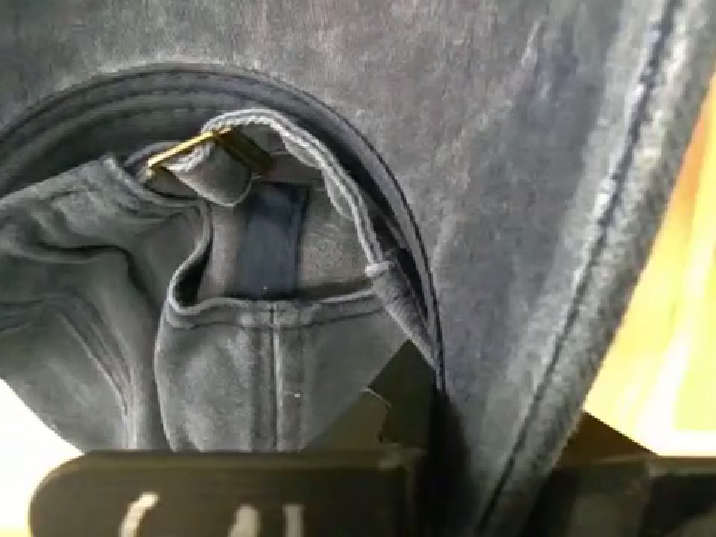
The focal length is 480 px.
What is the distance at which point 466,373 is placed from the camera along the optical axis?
0.078 metres

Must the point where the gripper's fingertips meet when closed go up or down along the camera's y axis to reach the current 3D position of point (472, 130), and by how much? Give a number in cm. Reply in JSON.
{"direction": "up", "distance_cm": 4.4}

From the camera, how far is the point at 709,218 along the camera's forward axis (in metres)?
0.103

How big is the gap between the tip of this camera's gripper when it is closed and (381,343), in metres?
0.021

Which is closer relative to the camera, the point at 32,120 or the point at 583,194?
the point at 583,194

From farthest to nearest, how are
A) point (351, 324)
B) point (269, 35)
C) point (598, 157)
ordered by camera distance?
point (351, 324)
point (269, 35)
point (598, 157)

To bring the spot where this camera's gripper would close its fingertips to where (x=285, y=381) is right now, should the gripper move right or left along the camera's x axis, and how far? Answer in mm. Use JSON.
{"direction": "left", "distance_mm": 40}

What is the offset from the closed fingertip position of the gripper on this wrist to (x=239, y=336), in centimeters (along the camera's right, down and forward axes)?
(-5.1, -0.3, 1.6)

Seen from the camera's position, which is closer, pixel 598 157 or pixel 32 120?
pixel 598 157

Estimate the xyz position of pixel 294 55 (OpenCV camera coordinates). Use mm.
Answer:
(-12, -42, 97)

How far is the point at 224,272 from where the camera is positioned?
0.123 meters

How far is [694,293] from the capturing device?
112 mm

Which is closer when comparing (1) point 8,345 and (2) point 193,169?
(2) point 193,169

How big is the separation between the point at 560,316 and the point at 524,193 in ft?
0.065

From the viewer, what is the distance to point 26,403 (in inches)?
5.75

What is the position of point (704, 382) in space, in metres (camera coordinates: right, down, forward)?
(0.095, 0.031, 0.122)

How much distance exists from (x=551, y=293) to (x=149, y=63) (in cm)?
9.2

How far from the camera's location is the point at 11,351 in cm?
13.7

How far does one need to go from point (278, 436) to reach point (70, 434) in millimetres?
67

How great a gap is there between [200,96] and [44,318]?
7.5cm

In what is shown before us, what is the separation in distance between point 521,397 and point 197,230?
87mm

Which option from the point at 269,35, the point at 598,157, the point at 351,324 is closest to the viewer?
the point at 598,157

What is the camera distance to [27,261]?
0.409 ft

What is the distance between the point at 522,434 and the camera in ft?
0.201

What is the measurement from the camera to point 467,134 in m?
0.082

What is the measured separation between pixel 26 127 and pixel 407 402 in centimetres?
10.3

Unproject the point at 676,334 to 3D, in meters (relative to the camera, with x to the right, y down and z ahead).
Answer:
(0.083, 0.017, 0.117)
